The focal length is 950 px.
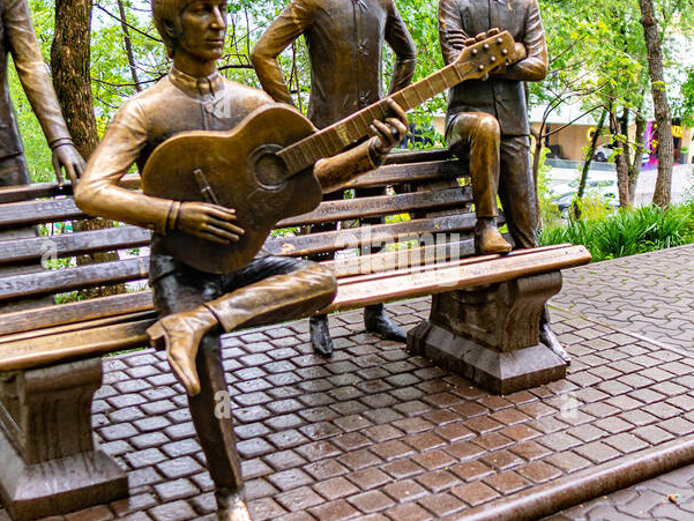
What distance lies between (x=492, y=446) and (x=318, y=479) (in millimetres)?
851

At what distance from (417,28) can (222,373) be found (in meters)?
9.16

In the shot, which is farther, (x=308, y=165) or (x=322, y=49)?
(x=322, y=49)

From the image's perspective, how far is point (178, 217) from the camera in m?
3.49

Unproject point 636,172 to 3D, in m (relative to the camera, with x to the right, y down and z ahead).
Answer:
(7.31, -2.20, 23.65)

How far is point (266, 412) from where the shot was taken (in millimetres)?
4842

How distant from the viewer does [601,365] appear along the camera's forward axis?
539cm

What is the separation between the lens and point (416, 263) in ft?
16.7

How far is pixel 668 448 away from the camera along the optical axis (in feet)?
13.9

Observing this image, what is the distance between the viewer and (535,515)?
3.81 m

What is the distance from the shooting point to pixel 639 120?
25484mm

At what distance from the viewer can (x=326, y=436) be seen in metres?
4.51

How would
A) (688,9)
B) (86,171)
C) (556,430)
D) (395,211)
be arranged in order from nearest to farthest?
(86,171) < (556,430) < (395,211) < (688,9)

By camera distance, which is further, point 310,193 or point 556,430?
point 556,430

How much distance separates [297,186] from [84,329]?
3.48 feet

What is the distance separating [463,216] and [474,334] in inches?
28.3

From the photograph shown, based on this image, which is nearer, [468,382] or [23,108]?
[468,382]

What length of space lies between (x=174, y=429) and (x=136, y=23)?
17844mm

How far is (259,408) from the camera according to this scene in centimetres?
491

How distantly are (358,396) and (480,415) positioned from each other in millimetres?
684

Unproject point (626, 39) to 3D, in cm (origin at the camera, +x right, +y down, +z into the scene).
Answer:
(605, -475, 2045)

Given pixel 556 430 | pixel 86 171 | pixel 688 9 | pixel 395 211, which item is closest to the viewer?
pixel 86 171

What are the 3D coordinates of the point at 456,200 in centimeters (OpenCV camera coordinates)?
(65, -35, 557)
